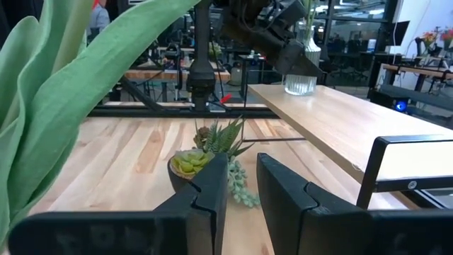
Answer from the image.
1. From the tips of the fingers, how far is it to the small potted plant at (214, 138), in m? No need to be exact. Leave out the unit.
0.26
2. From the tips of the fingers, how far is it to the vase at (299, 83), in m? No need to be exact. Leave out the unit.
0.38
